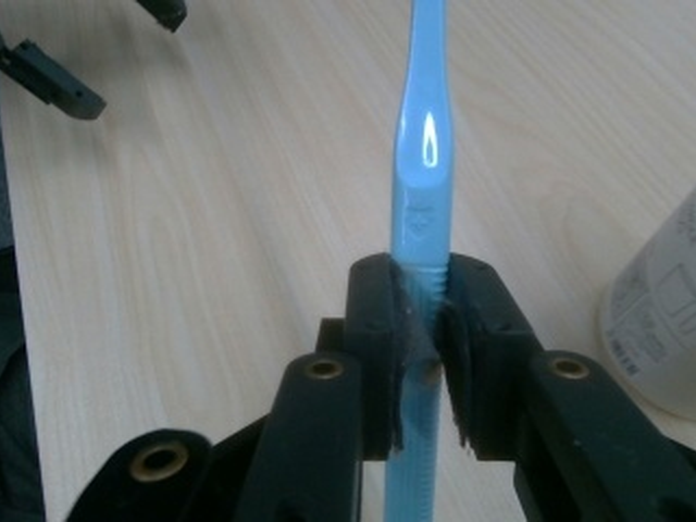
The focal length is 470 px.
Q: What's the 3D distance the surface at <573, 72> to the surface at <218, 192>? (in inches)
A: 8.3 inches
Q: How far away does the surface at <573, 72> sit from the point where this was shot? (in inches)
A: 10.4 inches
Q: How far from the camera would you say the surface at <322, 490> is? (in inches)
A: 1.9 inches
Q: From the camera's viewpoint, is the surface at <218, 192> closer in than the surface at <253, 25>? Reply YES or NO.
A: YES
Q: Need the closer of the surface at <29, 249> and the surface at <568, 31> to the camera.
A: the surface at <29, 249>
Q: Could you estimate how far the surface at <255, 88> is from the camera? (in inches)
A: 10.7 inches
